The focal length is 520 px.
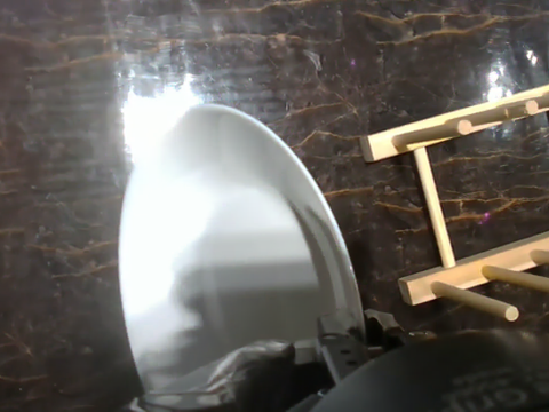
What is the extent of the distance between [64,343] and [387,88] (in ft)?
1.004

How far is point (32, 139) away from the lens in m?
0.363

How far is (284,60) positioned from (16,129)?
7.81 inches

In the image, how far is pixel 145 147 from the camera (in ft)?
1.232

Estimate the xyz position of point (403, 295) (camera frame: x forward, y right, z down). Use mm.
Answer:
(407, 101, 70)

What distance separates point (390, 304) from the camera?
1.338 feet

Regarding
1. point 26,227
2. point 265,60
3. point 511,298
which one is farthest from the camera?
point 511,298

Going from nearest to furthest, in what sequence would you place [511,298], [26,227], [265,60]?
1. [26,227]
2. [265,60]
3. [511,298]

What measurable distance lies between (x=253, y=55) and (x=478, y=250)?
0.770 ft

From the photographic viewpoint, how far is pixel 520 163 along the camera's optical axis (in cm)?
42.4

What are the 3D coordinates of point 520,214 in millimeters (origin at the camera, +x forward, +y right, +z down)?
(425, 200, 7)

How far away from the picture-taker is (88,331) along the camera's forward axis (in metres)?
0.371

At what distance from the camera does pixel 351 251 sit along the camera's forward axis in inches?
15.84

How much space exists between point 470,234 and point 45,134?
0.331m

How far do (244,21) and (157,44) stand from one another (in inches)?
2.62

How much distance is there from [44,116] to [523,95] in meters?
0.366

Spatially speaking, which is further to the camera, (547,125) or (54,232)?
(547,125)

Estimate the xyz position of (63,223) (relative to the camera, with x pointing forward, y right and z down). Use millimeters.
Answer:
(367, -150, 13)

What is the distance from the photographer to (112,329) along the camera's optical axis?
0.373 m

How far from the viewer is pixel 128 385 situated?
14.82 inches

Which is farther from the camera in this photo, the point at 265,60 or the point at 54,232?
the point at 265,60

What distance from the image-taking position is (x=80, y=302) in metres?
0.370

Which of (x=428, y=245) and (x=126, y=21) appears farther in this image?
(x=428, y=245)
